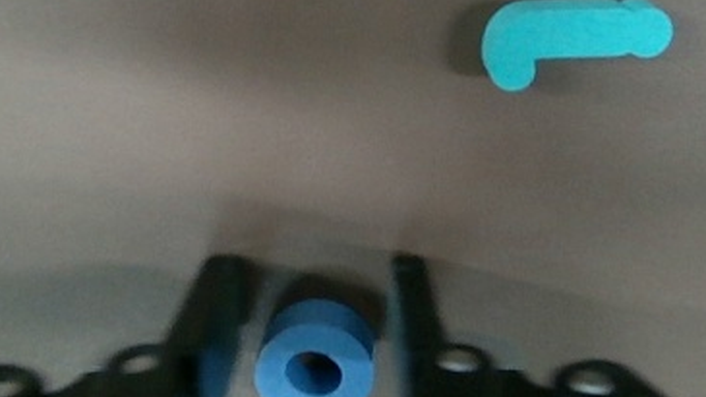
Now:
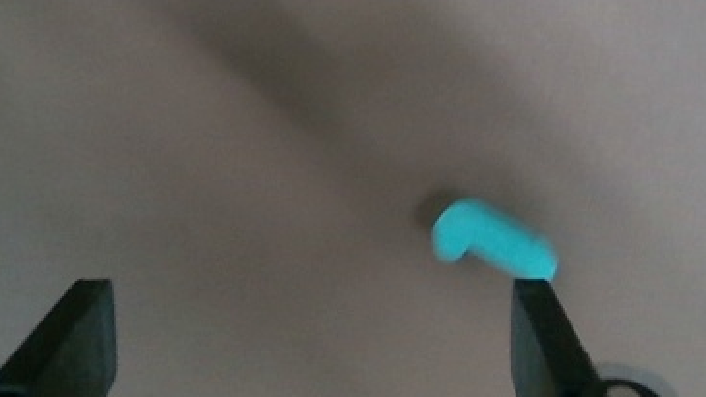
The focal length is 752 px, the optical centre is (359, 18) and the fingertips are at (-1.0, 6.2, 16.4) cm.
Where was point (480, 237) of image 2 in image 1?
[546, 41]
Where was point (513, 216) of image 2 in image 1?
out of view
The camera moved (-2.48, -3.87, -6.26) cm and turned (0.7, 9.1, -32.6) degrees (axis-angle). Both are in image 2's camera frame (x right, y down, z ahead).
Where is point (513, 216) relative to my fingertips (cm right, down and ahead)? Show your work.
Same point in image 1: out of view, so can't triangulate
Estimated depth ≈ 20.7 cm
Right of the camera = (x - centre x) · depth / focal length = (513 - 359) · 20.7 / 752 = 4.2 cm
Down from the camera = (y - centre y) · depth / focal length = (216 - 18) · 20.7 / 752 = 5.5 cm
From the fingertips = (right, down, depth) - fingertips = (4.2, 5.5, 20.7) - (-1.0, 6.2, 16.4) = (5.2, -0.7, 4.3) cm
Is that point where the fingertips would close? no
